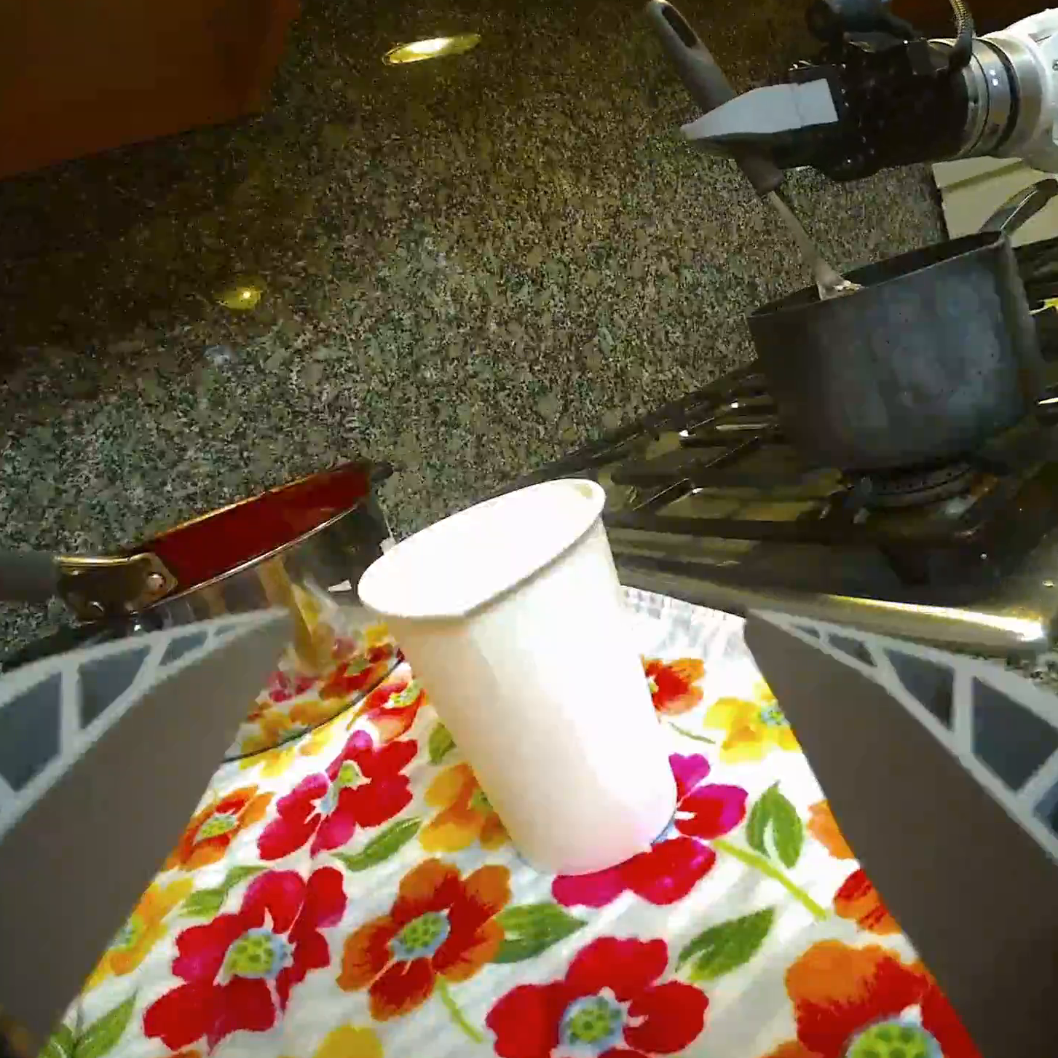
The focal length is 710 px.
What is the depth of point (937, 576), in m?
0.28
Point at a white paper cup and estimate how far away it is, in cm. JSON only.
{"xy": [499, 604], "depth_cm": 18.3}
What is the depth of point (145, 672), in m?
0.09
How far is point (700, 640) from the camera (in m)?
0.32
